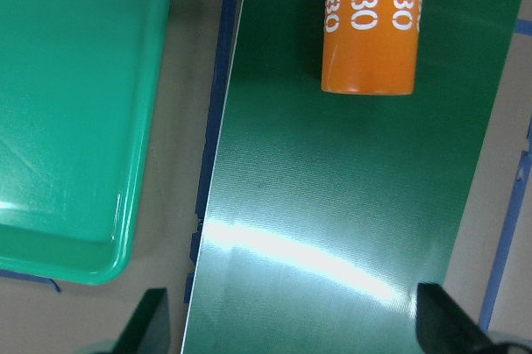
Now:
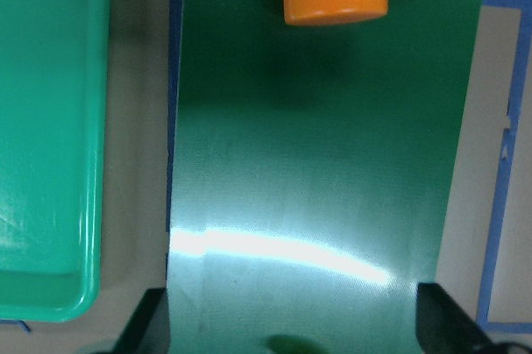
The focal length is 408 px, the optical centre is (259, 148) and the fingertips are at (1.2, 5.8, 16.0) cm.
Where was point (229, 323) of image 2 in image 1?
[247, 319]
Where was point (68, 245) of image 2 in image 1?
[105, 216]
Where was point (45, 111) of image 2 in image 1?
[99, 90]
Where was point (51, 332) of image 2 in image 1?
[79, 294]
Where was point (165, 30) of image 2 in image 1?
[216, 24]
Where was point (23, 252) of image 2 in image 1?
[62, 217]
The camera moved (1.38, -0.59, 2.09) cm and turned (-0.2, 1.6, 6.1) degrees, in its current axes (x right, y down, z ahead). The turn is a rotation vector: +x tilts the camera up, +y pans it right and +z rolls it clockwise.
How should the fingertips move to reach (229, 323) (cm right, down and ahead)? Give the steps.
Match in image 1: (247, 319)
Lens distortion: small
Corrected for the turn = (247, 319) rotated by (0.2, -1.6, -6.1) degrees = (254, 318)
Disparity in x = 254 - 229 = 25 px
Pixels from centre = 254 - 259 = -5 px
Depth = (focal length * move right - pixels from centre * move ahead) / disparity = (408 * 1.38 - (-5) * 2.09) / 25 = (563.04 - (-10.45)) / 25 = 573.49 / 25 = 22.9 cm
Right of the camera = (x - centre x) * depth / focal length = (229 - 259) * 22.9 / 408 = -1.7 cm
Down from the camera = (y - centre y) * depth / focal length = (323 - 148) * 22.9 / 408 = 9.8 cm
From the fingertips = (right, down, depth) - fingertips = (-1.7, 9.8, 22.9) - (1.2, 5.8, 16.0) = (-2.9, 4.0, 6.9) cm
Is that point where the fingertips would close? no
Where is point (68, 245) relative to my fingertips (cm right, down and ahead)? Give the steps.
Match in image 1: (105, 216)
Lens distortion: small
Corrected for the turn = (105, 216) rotated by (0.2, -1.6, -6.1) degrees = (100, 232)
Disparity in x = 100 - 68 = 32 px
Pixels from centre = 100 - 259 = -159 px
Depth = (focal length * move right - pixels from centre * move ahead) / disparity = (408 * 1.38 - (-159) * 2.09) / 32 = (563.04 - (-332.31)) / 32 = 895.35 / 32 = 28.0 cm
Right of the camera = (x - centre x) * depth / focal length = (68 - 259) * 28.0 / 408 = -13.1 cm
Down from the camera = (y - centre y) * depth / focal length = (245 - 148) * 28.0 / 408 = 6.7 cm
From the fingertips = (right, down, depth) - fingertips = (-13.1, 6.7, 28.0) - (1.2, 5.8, 16.0) = (-14.3, 0.9, 12.0) cm
Is that point where the fingertips would close? no
